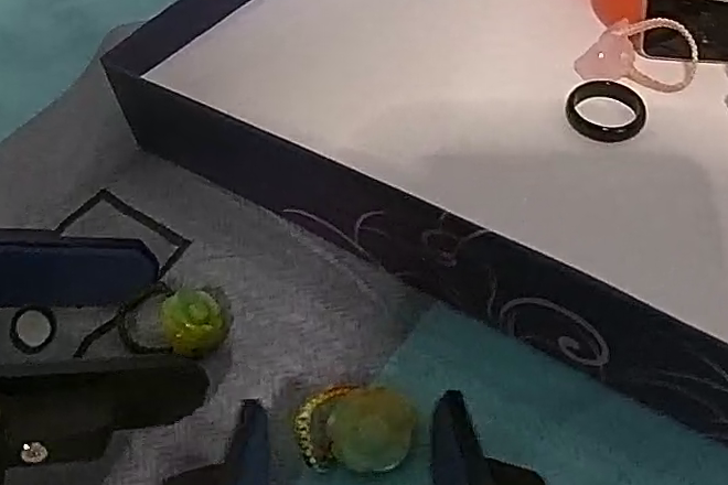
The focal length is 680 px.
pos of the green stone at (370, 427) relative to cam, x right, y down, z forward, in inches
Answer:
(0.2, 1.2, 4.7)
